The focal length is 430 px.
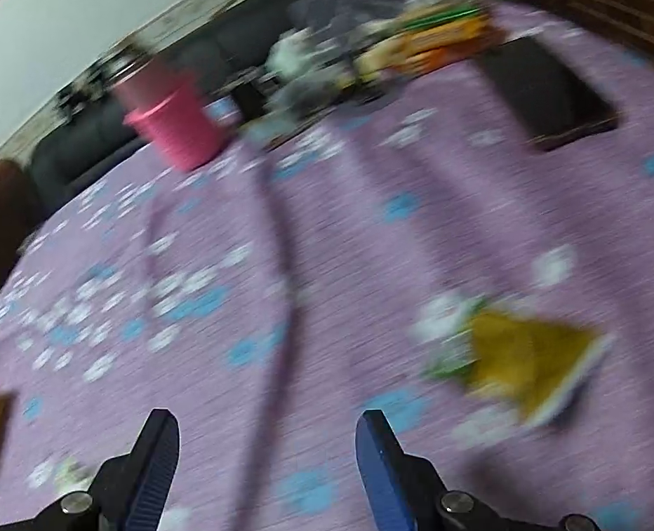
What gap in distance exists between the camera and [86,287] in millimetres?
377

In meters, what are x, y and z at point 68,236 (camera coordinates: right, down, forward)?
(-0.388, -0.052, 0.572)

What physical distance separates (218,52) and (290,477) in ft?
4.63

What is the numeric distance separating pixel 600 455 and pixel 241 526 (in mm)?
148

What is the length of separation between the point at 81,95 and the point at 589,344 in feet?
5.88

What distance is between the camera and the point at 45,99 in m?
1.46

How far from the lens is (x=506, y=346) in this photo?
0.14 m

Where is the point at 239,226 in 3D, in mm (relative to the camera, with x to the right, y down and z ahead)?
(-67, -31, 332)

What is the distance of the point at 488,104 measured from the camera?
308 mm

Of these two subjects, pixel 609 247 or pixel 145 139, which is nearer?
pixel 609 247

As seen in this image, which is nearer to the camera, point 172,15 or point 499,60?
point 499,60

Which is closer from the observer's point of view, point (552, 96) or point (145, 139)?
point (552, 96)

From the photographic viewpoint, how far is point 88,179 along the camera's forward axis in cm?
143.3

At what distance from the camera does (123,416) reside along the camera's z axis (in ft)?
0.79

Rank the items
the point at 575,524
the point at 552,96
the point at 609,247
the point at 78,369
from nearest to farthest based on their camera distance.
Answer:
the point at 575,524 → the point at 609,247 → the point at 552,96 → the point at 78,369

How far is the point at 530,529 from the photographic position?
0.07m

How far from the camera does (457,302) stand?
0.20m

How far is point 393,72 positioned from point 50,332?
447 millimetres

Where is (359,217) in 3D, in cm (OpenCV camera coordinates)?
(2.1, -3.1, 27.7)

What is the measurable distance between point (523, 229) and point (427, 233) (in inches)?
2.18

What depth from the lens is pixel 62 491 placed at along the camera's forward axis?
0.694 ft

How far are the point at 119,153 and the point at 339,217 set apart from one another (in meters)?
1.38

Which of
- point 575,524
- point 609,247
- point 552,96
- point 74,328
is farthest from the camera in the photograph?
point 74,328
